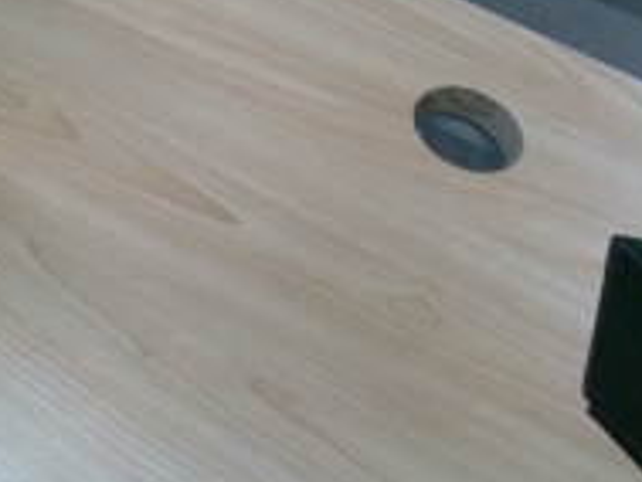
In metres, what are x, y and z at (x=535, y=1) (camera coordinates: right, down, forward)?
(0.400, -0.458, 1.467)

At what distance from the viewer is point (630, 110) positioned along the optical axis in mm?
370

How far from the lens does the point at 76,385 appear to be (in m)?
0.228

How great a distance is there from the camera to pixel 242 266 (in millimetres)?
269

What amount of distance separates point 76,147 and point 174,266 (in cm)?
6.5

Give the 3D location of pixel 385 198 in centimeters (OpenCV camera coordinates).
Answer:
(2.4, -1.7, 30.3)

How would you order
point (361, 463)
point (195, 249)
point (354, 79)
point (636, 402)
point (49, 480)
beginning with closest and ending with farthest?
point (636, 402) < point (49, 480) < point (361, 463) < point (195, 249) < point (354, 79)

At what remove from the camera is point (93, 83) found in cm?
29.8

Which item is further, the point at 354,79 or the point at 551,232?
the point at 354,79

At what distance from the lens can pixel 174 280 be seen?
0.845 ft

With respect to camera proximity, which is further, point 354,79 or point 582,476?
point 354,79

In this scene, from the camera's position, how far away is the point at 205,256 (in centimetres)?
26.7

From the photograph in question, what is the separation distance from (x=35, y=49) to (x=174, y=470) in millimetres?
188

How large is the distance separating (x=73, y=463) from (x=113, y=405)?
0.85 inches

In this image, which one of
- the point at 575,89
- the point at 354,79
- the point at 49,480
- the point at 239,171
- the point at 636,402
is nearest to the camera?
the point at 636,402

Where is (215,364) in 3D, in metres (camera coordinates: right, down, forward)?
(-0.036, 0.041, 0.244)

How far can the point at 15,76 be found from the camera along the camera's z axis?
289 mm

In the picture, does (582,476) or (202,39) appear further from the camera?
(202,39)

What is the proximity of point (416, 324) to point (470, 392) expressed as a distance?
2.9 centimetres

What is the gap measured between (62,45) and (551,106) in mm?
224

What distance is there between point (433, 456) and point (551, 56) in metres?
0.221

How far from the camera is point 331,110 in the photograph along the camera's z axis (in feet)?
1.060

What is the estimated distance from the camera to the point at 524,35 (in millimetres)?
384
